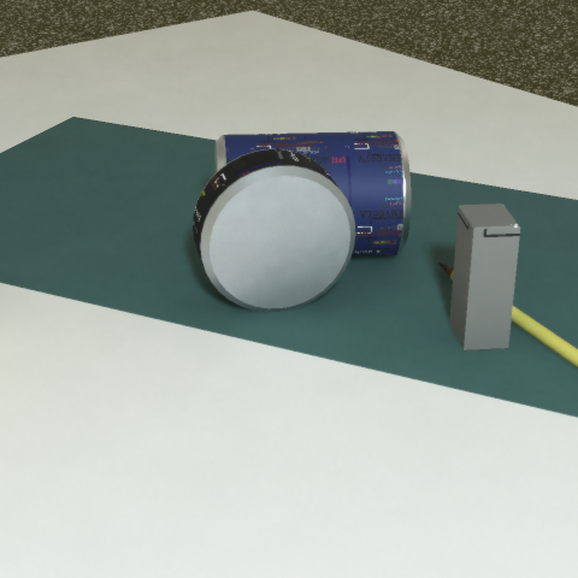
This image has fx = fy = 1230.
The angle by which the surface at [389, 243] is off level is 59°.
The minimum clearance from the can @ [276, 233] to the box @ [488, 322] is 5.6 cm.
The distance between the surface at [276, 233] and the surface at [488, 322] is 12.0 cm.
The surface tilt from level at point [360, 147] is 21°.
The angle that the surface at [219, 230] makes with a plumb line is 0°.
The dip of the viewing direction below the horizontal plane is 26°.
